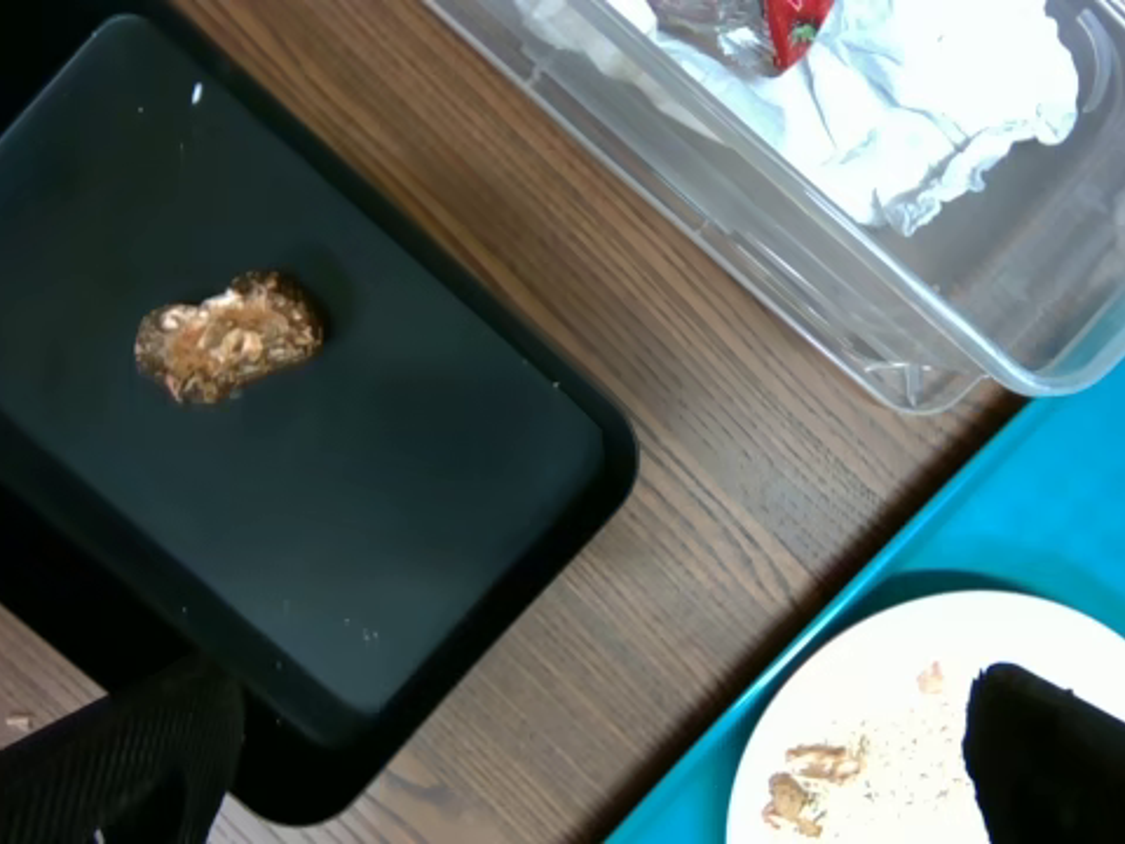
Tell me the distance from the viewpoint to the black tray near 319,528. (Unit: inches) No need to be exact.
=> 12
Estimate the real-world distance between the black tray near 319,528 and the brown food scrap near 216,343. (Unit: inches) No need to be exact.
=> 3
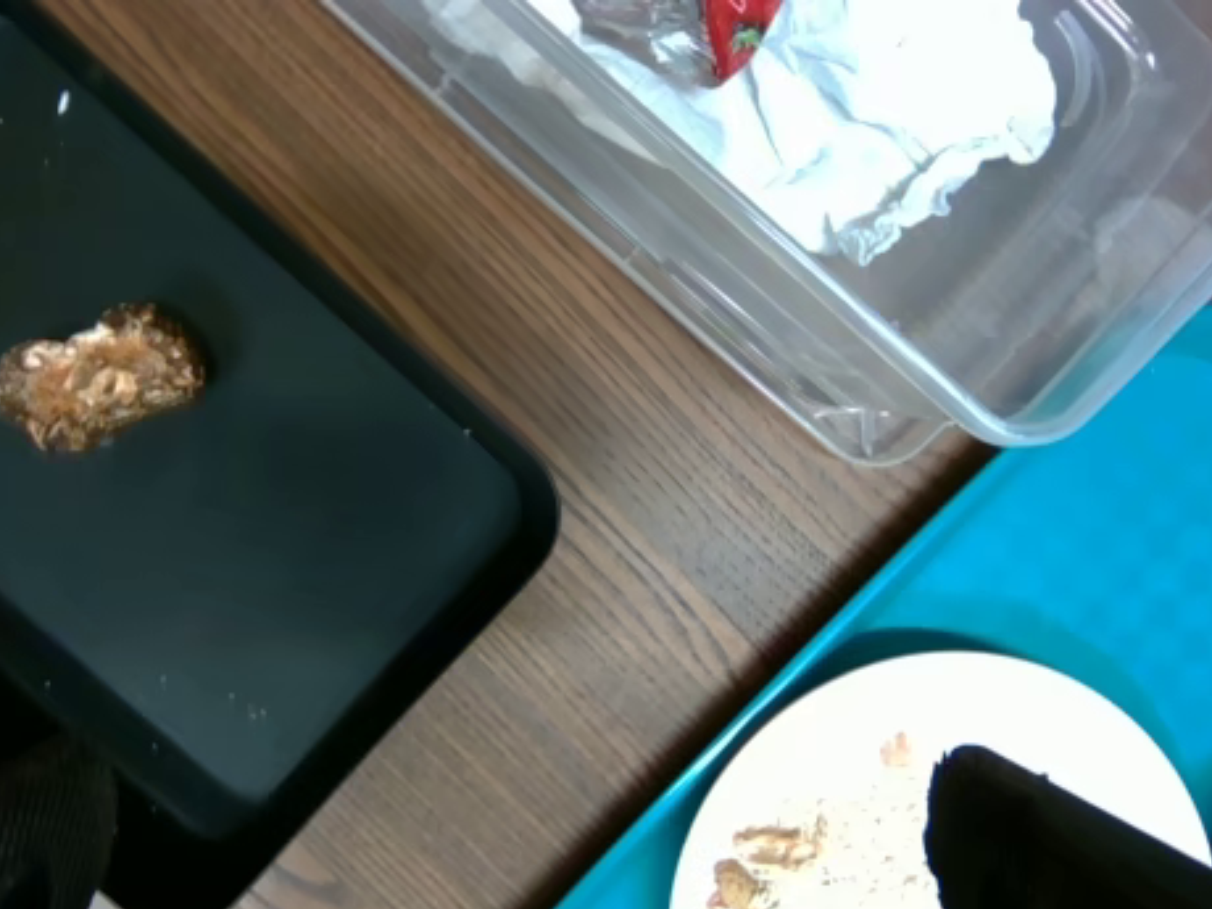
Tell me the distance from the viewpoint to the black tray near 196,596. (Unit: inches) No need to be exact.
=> 12
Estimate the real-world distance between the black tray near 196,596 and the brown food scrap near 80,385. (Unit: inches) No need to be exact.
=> 3
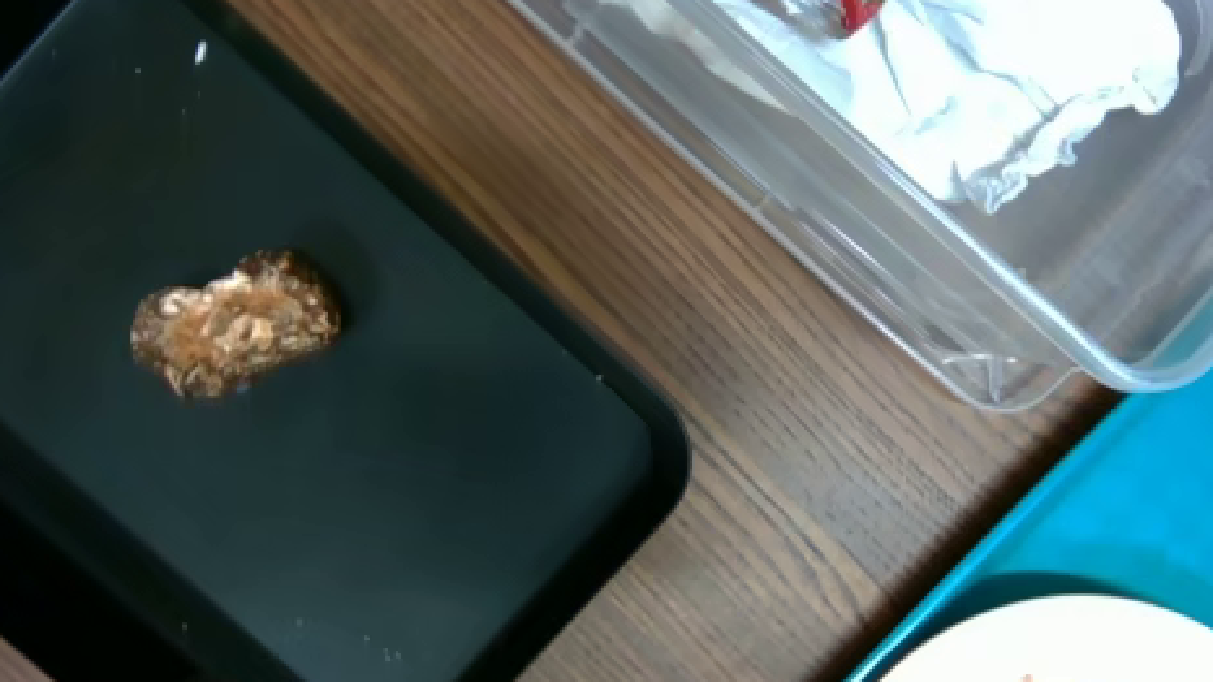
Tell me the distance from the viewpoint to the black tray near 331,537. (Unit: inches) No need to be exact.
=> 12
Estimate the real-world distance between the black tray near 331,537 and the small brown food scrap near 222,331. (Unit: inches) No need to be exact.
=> 3
